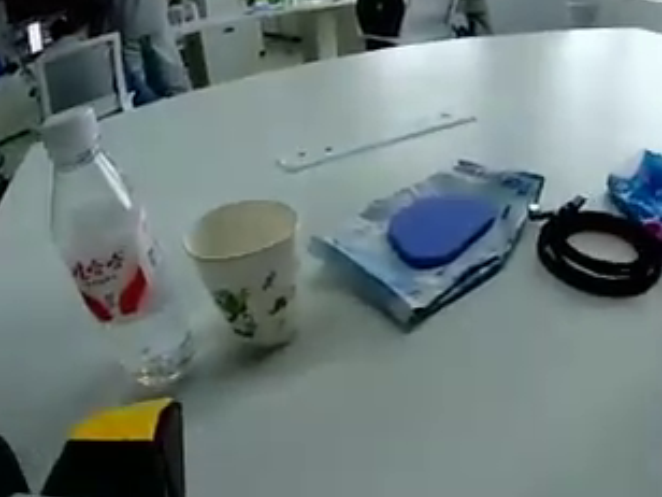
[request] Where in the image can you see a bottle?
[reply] (106, 252)
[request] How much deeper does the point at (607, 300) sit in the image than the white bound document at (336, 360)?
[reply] This photo doesn't show any white bound document.
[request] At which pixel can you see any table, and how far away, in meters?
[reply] (437, 373), 0.265 meters
